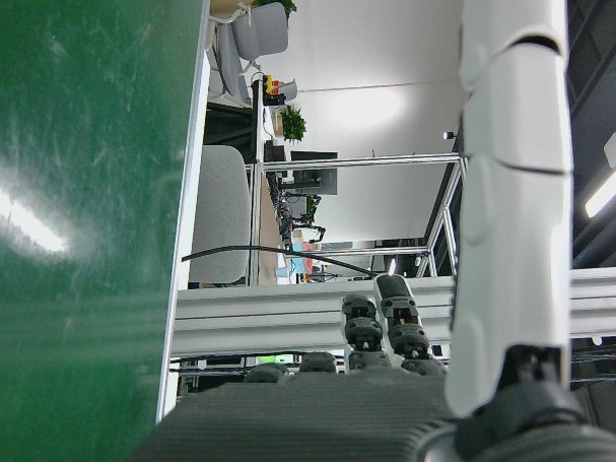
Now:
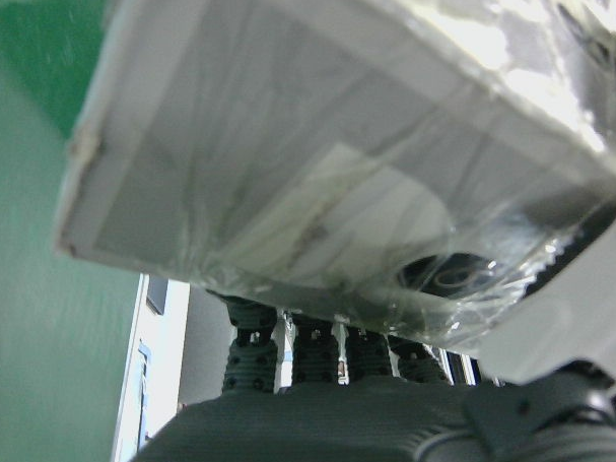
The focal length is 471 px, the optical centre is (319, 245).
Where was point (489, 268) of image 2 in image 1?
out of view
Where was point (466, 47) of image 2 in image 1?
out of view
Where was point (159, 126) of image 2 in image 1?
out of view
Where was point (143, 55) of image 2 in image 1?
out of view
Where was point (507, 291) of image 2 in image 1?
out of view
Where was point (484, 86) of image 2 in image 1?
out of view
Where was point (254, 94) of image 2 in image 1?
out of view
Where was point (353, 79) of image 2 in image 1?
out of view
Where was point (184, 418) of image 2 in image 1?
on the gripper
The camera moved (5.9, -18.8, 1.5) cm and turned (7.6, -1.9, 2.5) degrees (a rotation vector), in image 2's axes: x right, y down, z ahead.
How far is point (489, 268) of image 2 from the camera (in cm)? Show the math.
In image 1: out of view, so can't triangulate
Depth ~ 10.9 cm
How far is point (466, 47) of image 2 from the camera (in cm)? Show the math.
In image 1: out of view, so can't triangulate
Depth ~ 7.2 cm
